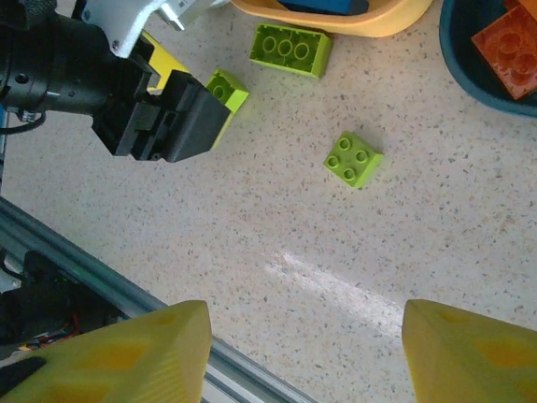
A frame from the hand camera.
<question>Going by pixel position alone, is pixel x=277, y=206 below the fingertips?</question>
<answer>No.</answer>
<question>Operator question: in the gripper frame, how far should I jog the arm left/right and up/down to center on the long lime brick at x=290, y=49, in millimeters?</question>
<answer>The sideways and vertical offset from the gripper's axis to the long lime brick at x=290, y=49 is 10 mm to the left and 39 mm up.</answer>
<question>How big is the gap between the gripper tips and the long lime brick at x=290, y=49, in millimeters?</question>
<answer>The fingertips are 244 mm from the long lime brick at x=290, y=49.</answer>
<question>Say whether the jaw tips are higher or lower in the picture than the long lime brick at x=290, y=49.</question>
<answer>The jaw tips are lower in the picture.</answer>
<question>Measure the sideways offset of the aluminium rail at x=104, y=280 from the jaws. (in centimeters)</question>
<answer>It's 24.7 cm to the left.</answer>
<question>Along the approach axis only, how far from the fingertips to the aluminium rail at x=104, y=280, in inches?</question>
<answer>Approximately 11.1 in.</answer>
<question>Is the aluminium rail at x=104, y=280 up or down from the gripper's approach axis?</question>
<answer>For pointing at the aluminium rail at x=104, y=280, the required vertical shift in the gripper's own frame is down.</answer>
